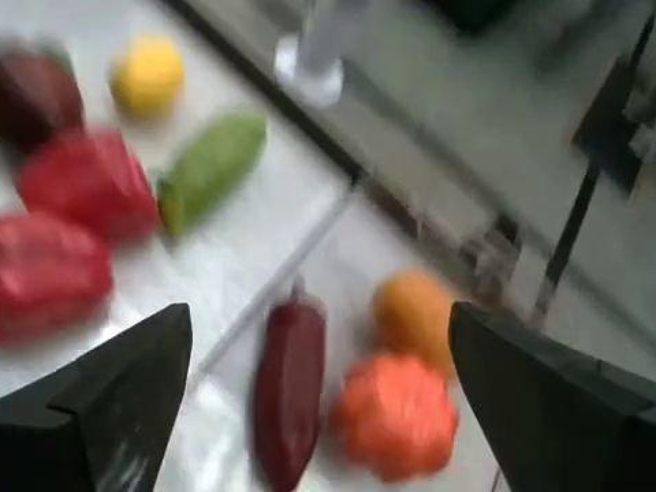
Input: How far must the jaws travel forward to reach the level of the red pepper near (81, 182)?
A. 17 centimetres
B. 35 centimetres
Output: A
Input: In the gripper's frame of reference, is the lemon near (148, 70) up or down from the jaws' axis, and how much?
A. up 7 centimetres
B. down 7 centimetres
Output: A
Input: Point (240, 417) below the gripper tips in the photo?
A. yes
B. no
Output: A
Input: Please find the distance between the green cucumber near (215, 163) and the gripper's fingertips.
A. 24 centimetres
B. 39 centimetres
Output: A
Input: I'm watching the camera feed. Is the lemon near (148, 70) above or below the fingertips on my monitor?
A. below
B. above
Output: B
